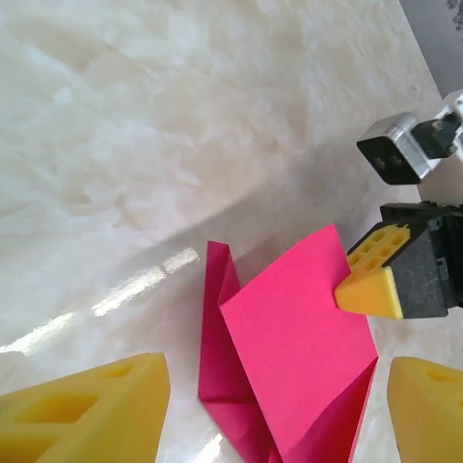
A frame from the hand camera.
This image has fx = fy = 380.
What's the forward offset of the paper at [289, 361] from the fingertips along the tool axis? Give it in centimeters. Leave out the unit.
8.3
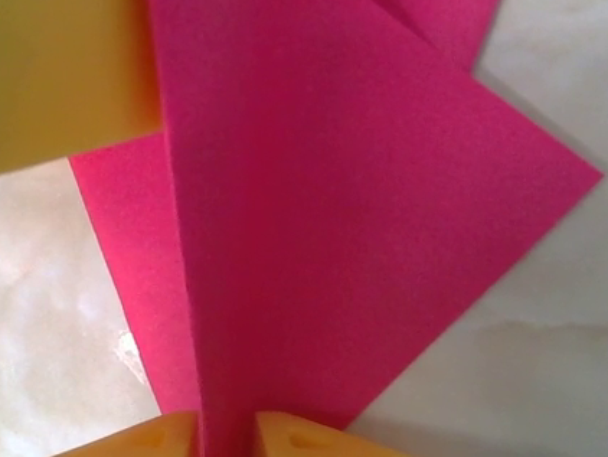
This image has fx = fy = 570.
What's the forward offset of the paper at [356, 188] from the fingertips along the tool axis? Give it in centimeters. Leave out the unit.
0.7
